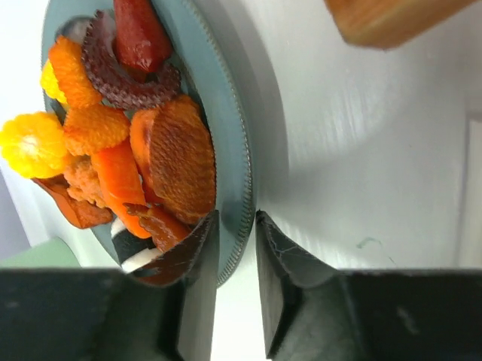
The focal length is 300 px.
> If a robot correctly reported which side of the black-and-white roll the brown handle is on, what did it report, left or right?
right
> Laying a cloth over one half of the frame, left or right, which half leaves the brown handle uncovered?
left
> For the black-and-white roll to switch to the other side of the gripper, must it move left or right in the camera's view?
right
